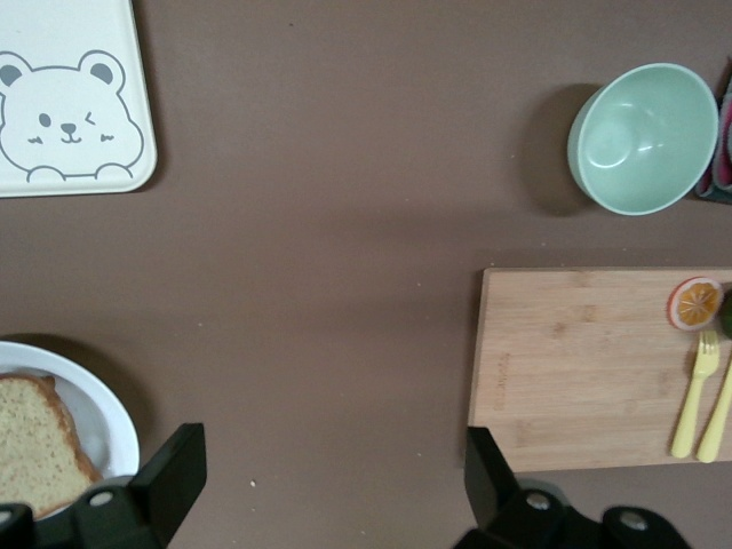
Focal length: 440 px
Does the TCP fall short of the wooden board located at (583, 366) after 40 centimeters along its heading?
[a] No
[b] Yes
=> [a] No
The wooden board located at (583, 366), left of the hand or right of it?
[a] left
[b] right
=> [b] right
